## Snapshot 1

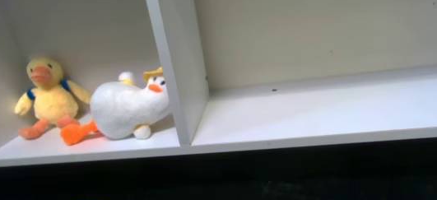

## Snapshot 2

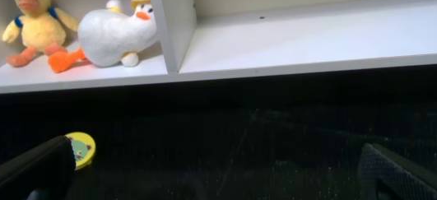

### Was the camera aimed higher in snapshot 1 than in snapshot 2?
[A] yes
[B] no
A

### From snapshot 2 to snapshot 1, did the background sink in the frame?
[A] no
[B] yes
B

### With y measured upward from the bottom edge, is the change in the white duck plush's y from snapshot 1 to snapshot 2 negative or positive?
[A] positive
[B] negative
A

